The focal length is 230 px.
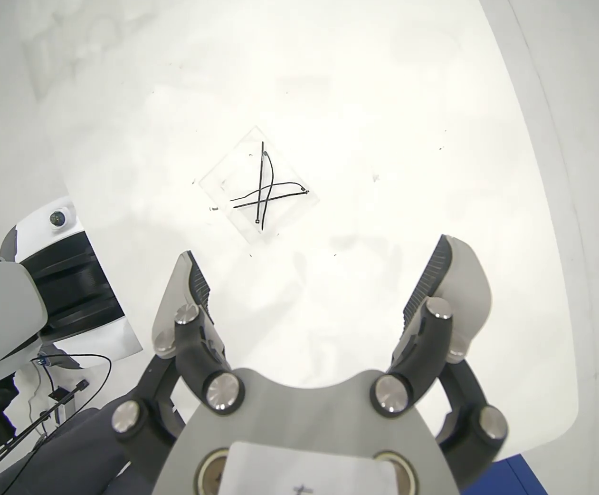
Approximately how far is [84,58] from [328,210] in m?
0.406

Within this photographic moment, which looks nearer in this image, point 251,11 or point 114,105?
point 251,11

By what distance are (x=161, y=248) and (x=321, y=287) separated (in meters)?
0.230

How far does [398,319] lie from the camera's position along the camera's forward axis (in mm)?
288

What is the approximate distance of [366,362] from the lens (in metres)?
0.306

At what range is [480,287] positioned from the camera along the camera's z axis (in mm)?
82

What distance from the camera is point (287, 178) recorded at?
27.1cm

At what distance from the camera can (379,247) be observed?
0.273m

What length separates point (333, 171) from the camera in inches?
10.34

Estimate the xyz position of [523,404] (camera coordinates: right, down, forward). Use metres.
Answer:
(0.313, 0.221, 0.288)

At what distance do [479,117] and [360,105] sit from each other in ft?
0.425

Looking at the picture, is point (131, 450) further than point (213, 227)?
No

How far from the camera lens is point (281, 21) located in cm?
23.7

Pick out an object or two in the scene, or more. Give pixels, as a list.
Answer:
- black zip ties [264, 192]
- clear square sheet [226, 180]

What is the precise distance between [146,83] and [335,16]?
0.813 ft

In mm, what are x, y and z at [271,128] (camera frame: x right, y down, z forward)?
(-30, -143, 262)

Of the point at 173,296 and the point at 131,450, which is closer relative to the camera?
the point at 131,450

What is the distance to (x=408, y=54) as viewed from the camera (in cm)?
22.6
